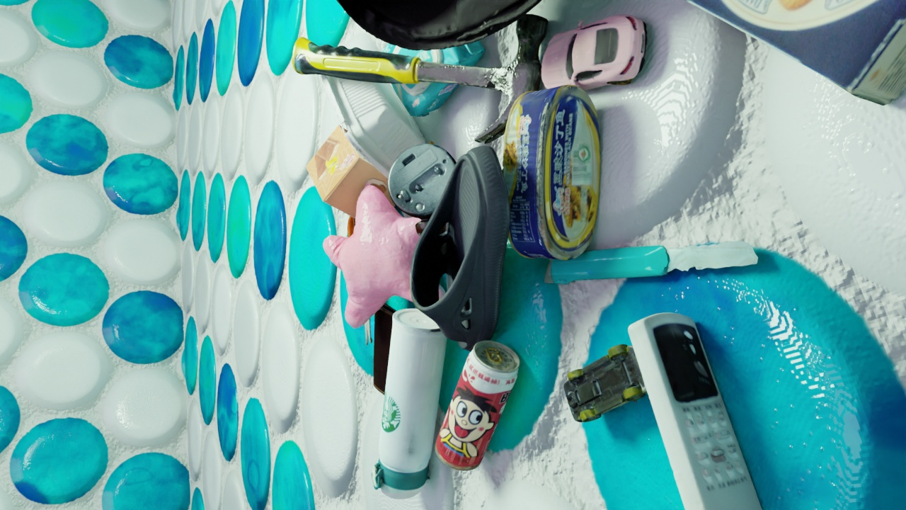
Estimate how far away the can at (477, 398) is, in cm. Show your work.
Edges: (502, 343), (452, 468)
Real size across the line of sight ~ 13.8 cm
Size in the image = sqrt((502 - 452)**2 + (468 - 343)**2) = 135 px
Focal length ~ 650 px
Depth = focal length * real size / size in the image = 650 * 13.8 / 135 = 66.4 cm
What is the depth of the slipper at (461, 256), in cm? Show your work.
Edges: (486, 144), (461, 345)
Real size across the line of sight ~ 19.7 cm
Size in the image = sqrt((486 - 461)**2 + (345 - 144)**2) = 203 px
Depth = focal length * real size / size in the image = 650 * 19.7 / 203 = 63.1 cm
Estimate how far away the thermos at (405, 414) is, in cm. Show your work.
Edges: (421, 311), (400, 498)
Real size across the line of sight ~ 22.2 cm
Size in the image = sqrt((421 - 400)**2 + (498 - 311)**2) = 188 px
Depth = focal length * real size / size in the image = 650 * 22.2 / 188 = 76.8 cm
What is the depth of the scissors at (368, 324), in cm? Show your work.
Edges: (350, 216), (369, 343)
Real size across the line of sight ~ 18.6 cm
Size in the image = sqrt((369 - 350)**2 + (343 - 216)**2) = 128 px
Depth = focal length * real size / size in the image = 650 * 18.6 / 128 = 94.5 cm
